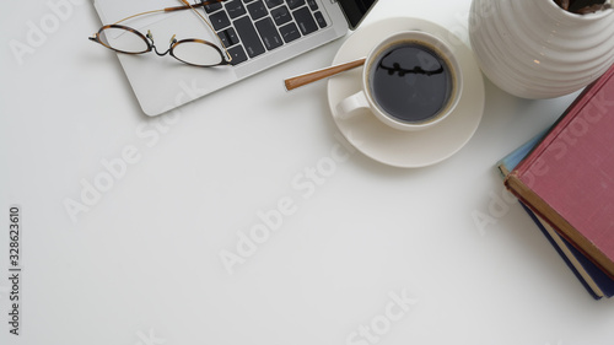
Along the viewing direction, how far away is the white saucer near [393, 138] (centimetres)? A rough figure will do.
It's 69 cm away.
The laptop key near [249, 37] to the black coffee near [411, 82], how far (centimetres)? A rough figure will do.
15 cm
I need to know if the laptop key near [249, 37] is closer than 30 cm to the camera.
Nope
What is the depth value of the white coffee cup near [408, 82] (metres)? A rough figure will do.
Looks like 0.68 m.
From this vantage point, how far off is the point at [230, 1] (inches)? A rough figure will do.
I'd say 28 in.
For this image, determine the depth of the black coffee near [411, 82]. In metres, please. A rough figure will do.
Roughly 0.68 m.
